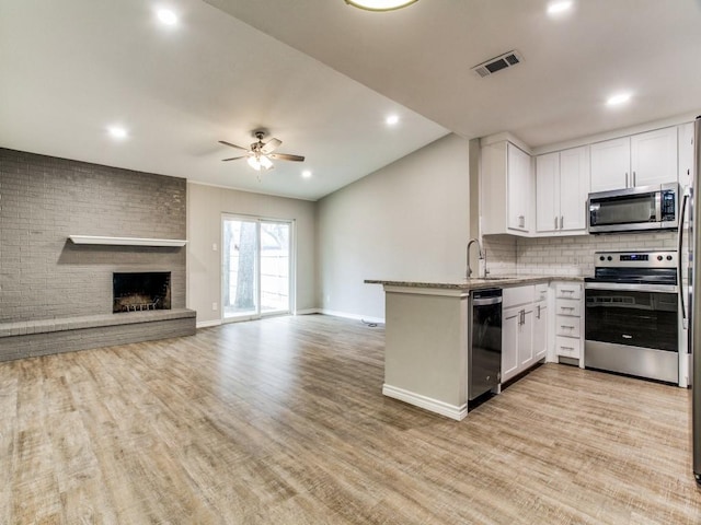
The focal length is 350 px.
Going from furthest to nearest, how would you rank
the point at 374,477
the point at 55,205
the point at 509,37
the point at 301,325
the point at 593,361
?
1. the point at 301,325
2. the point at 55,205
3. the point at 593,361
4. the point at 509,37
5. the point at 374,477

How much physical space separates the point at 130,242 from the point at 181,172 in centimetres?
137

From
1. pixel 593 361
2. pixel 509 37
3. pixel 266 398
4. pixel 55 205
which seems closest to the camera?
pixel 509 37

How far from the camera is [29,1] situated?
2.32 metres

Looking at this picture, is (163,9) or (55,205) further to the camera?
(55,205)

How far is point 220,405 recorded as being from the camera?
110 inches

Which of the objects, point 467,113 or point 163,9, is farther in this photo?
point 467,113

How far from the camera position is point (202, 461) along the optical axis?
2.01 metres

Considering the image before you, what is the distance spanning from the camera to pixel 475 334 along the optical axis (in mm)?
2646

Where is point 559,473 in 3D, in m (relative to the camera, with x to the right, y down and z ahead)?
(1.14, 1.15, 1.89)

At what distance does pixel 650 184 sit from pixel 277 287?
6.32 m

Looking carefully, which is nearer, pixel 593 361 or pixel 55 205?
pixel 593 361

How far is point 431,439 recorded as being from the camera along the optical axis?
2.24m

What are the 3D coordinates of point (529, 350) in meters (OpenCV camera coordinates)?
(1.83, 0.90, 3.55)

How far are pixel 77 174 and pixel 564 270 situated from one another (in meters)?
6.82

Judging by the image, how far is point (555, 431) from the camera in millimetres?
2352

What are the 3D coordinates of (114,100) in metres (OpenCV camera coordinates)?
(-2.40, -1.65, 3.53)

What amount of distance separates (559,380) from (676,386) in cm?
96

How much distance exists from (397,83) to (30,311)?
550 centimetres

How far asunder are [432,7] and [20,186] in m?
5.59

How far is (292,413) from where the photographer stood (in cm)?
263

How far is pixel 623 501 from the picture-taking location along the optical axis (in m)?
1.67

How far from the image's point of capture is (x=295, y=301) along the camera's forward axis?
7.67 meters
